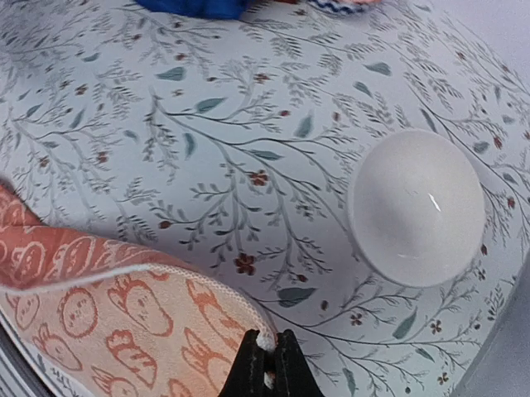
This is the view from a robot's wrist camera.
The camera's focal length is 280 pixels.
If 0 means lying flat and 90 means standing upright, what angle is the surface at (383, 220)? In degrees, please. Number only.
18
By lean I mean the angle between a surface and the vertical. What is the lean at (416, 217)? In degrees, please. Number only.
58
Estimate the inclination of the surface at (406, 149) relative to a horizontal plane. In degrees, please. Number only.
55
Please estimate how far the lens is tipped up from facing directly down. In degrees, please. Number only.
11
